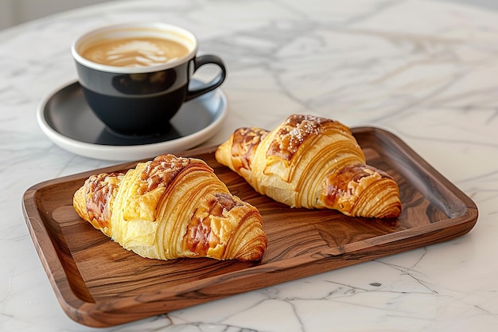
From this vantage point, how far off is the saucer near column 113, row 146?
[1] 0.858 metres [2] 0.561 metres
[1]
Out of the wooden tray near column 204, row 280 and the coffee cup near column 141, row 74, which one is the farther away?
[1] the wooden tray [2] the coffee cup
[2]
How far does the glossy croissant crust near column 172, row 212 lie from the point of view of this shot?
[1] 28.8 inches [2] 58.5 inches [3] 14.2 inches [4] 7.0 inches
[1]
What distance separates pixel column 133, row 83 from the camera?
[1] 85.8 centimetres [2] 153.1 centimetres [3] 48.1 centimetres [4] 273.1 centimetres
[1]
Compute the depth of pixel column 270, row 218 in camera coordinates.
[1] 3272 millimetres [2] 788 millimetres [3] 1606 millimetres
[2]
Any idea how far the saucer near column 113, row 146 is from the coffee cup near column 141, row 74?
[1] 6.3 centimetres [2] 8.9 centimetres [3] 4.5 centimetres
[1]
